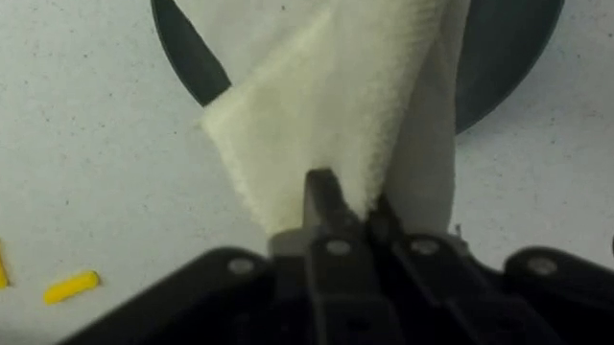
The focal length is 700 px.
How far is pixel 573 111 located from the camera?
519mm

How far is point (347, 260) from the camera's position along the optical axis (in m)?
0.13

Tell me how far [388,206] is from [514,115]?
39.1 cm

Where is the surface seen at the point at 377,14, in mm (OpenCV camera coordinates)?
(15, -35, 158)

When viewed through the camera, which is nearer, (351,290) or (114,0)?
(351,290)

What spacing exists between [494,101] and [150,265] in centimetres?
30.4

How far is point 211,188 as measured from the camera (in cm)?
54.8

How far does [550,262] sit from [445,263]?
0.02 m

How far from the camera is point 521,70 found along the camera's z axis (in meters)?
0.46

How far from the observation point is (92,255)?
58.2 centimetres

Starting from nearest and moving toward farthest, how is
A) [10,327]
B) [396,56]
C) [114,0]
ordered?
1. [396,56]
2. [114,0]
3. [10,327]

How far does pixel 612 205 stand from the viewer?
1.841 feet

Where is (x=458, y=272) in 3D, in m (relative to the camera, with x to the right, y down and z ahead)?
(0.025, 0.017, 0.126)

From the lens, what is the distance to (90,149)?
527mm

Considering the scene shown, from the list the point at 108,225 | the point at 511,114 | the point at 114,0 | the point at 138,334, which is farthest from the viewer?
the point at 108,225

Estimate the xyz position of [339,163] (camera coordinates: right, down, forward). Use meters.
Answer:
(0.007, -0.002, 0.165)

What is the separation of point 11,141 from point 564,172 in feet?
1.36

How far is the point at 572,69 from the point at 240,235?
0.887 ft

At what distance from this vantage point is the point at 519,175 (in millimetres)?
546

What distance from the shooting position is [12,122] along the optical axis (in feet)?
1.68

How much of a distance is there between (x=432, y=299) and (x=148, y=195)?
46.0 cm

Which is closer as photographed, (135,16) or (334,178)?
(334,178)

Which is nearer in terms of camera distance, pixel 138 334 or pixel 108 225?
pixel 138 334
